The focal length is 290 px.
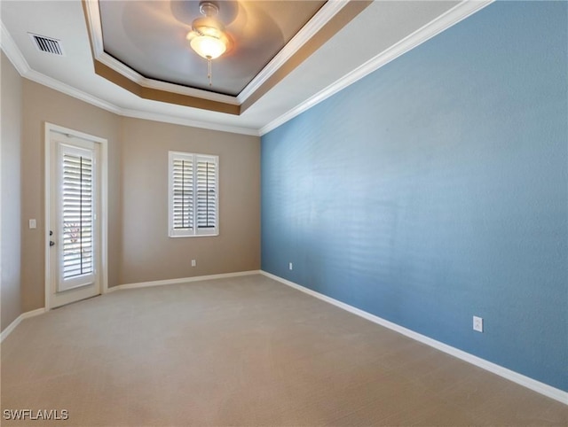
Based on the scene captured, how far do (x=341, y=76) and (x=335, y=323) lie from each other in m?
3.00

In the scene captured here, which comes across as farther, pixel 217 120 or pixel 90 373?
pixel 217 120

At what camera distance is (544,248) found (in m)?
2.04

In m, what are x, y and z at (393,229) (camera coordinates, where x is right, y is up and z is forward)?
(1.18, -0.17, 3.14)

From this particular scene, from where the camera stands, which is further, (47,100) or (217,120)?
(217,120)

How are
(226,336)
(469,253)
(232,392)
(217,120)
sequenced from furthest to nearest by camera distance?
(217,120), (226,336), (469,253), (232,392)

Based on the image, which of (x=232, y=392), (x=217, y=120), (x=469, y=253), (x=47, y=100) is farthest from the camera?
(x=217, y=120)

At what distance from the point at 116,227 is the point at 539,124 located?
5.42 metres

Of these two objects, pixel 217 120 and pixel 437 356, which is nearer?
pixel 437 356

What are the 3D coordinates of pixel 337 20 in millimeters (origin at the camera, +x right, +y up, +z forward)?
(501, 1800, 2713)

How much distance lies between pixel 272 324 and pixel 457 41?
331 cm

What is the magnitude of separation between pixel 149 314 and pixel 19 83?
123 inches

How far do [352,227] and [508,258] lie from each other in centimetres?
171

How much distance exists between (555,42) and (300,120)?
3.20 m

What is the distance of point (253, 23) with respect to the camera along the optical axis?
9.83 ft

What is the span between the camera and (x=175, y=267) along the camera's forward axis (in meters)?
5.29

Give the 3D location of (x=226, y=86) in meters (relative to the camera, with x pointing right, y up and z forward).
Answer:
(-0.90, 1.99, 4.55)

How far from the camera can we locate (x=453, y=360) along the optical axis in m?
2.49

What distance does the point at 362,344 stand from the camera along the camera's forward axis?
9.23ft

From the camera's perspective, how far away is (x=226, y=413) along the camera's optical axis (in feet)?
6.06

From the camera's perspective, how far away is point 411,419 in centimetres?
179

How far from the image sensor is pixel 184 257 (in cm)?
538

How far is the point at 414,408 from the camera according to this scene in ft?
6.19
